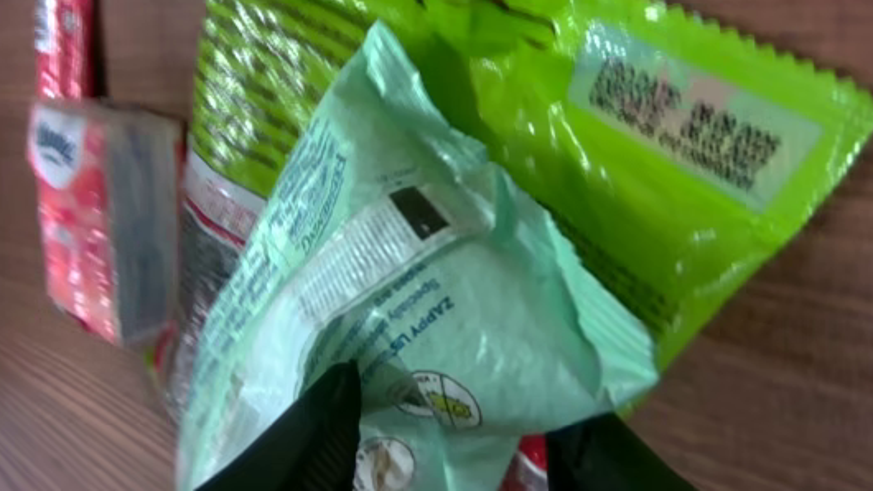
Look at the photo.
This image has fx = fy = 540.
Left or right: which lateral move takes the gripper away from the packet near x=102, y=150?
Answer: right
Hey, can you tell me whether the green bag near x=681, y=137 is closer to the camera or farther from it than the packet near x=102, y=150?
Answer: closer
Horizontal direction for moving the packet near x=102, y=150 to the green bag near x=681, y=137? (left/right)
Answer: right
